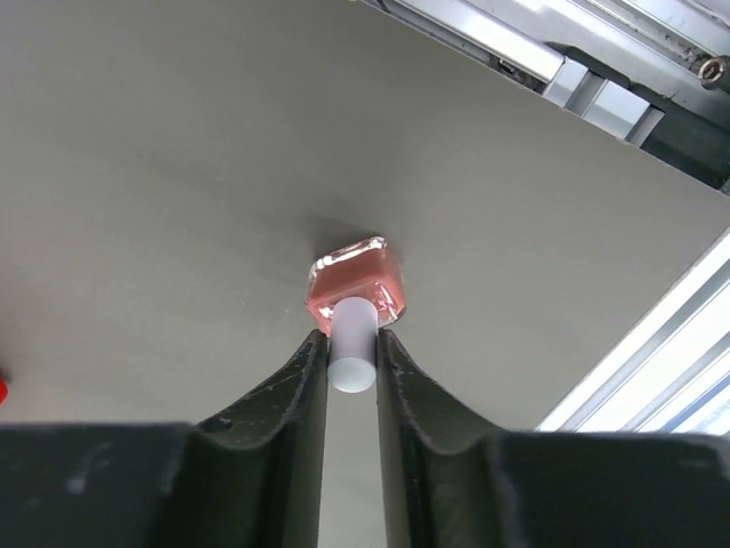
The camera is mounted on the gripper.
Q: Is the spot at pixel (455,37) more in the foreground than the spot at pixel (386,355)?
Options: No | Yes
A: No
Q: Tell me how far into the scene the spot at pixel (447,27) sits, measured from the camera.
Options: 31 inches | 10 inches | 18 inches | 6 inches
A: 6 inches
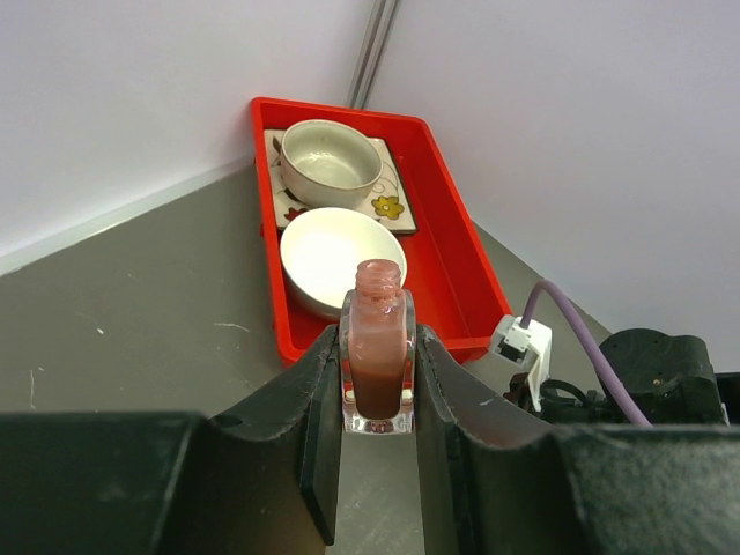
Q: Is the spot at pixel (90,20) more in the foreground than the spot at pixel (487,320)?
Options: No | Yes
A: Yes
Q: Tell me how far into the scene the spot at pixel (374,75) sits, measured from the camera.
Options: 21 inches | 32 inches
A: 32 inches
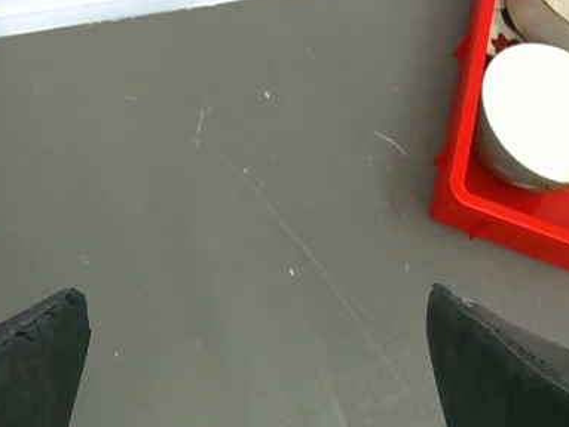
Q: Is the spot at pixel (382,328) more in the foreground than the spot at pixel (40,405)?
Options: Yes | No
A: No
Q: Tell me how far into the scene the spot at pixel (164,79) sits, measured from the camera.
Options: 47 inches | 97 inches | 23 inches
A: 23 inches
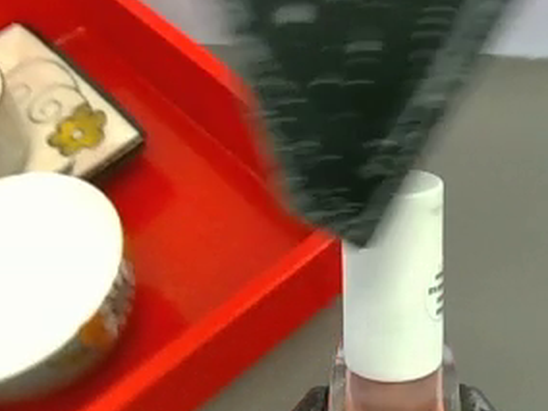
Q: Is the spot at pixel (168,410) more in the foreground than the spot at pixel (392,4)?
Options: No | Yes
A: No
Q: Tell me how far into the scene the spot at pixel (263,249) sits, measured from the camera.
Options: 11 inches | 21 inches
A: 21 inches
